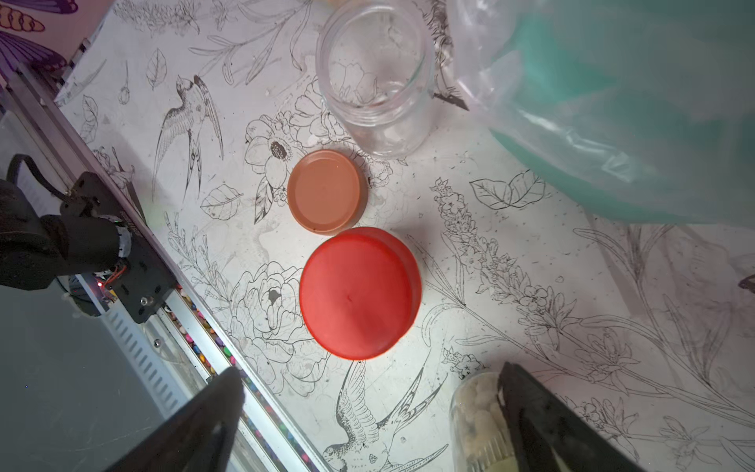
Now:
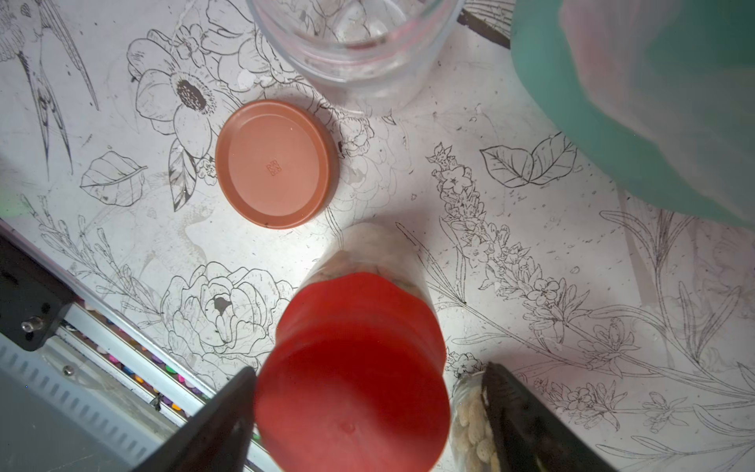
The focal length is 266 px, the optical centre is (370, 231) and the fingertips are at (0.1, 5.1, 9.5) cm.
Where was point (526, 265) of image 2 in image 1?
[515, 273]
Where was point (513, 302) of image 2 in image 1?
[507, 307]
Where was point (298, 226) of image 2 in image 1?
[335, 233]
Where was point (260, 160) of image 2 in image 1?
[315, 187]
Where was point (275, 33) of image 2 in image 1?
[333, 105]
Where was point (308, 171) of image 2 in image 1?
[345, 194]
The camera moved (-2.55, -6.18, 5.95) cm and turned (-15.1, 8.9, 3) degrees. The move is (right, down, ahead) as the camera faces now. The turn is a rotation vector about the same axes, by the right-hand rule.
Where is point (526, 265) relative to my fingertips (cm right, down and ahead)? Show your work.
Same point in image 1: (515, 273)
Lens distortion: small
With the camera's turn undone = (515, 273) rotated by (15.1, -8.9, -3) degrees = (465, 196)
Parallax in y = 196 - 265 = -69 px
Pixels from centre = 196 - 231 = -35 px
Depth = (focal length * move down - pixels from centre * move ahead) / parallax = (266 * (-6.18) - (-35) * 5.95) / (-69) = (-1643.88 - (-208.25)) / (-69) = -1435.63 / (-69) = 20.8 cm
Right of the camera: about 12.3 cm
Down from the camera: about 2.5 cm
Offset = (right, down, depth) - fingertips = (12.3, 2.5, 20.8) - (0.1, 5.1, 9.5) = (12.2, -2.6, 11.3) cm
Between the fingers? no
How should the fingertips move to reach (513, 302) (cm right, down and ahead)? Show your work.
Same point in image 1: (507, 307)
Lens distortion: small
With the camera's turn undone = (507, 307) rotated by (15.1, -8.9, -3) degrees = (456, 227)
Parallax in y = 227 - 302 = -75 px
Pixels from centre = 227 - 231 = -4 px
Depth = (focal length * move down - pixels from centre * move ahead) / parallax = (266 * (-6.18) - (-4) * 5.95) / (-75) = (-1643.88 - (-23.8)) / (-75) = -1620.08 / (-75) = 21.6 cm
Right of the camera: about 11.6 cm
Down from the camera: about 5.4 cm
Offset = (right, down, depth) - fingertips = (11.6, 5.4, 21.6) - (0.1, 5.1, 9.5) = (11.5, 0.3, 12.1) cm
Between the fingers? no
